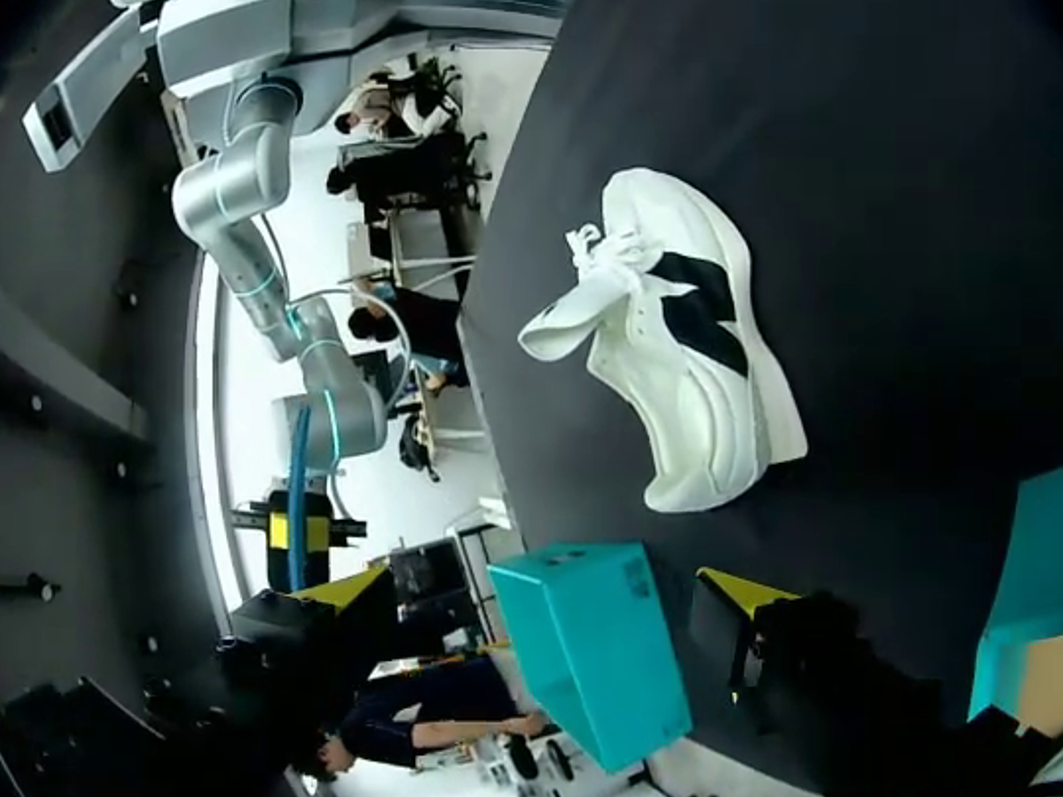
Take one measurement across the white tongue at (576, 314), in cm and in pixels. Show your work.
Real size ≈ 8.2 cm
Endpoints: (530, 353), (619, 279)
Apparent size = sqrt((619 - 530)^2 + (353 - 279)^2) = 116 px
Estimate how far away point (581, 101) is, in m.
0.400
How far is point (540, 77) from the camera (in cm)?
46.2
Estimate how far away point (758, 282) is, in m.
0.272
